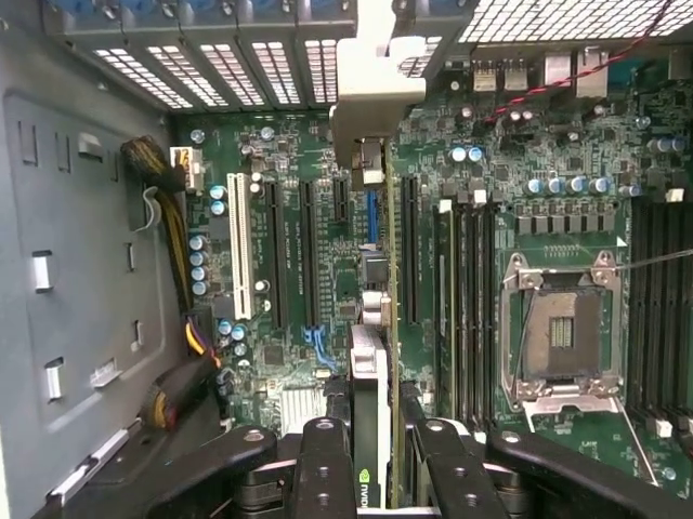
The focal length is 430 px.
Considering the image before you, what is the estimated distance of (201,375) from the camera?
209mm

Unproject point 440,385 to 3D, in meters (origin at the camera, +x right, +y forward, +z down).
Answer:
(0.060, 0.270, 0.077)

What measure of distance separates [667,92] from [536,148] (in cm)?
8.7

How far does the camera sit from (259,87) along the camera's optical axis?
21.2 cm

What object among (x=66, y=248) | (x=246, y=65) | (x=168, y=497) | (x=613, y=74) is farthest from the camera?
(x=613, y=74)

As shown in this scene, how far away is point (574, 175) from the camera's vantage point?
0.261m

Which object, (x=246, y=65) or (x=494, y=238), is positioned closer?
(x=246, y=65)

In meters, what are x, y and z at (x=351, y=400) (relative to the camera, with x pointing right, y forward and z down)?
(0.002, 0.136, 0.044)

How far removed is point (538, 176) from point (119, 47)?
22.9 centimetres

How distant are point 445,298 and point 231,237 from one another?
0.136 meters

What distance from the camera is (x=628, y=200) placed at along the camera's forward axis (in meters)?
0.263

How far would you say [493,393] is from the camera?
0.882 ft

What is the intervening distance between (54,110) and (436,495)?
174 millimetres

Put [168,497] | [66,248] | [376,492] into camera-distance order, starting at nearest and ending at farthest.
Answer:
[168,497] < [376,492] < [66,248]

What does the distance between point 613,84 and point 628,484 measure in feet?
0.839

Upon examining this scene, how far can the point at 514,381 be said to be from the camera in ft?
0.876

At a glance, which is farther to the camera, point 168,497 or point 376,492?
point 376,492

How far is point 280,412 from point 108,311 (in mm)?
126

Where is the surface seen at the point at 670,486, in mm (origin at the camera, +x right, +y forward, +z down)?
(215, 280, 147)

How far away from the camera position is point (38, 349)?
14.0cm

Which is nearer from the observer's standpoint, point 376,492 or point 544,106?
point 376,492

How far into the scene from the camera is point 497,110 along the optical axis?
23.2cm

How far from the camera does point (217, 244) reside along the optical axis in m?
0.261
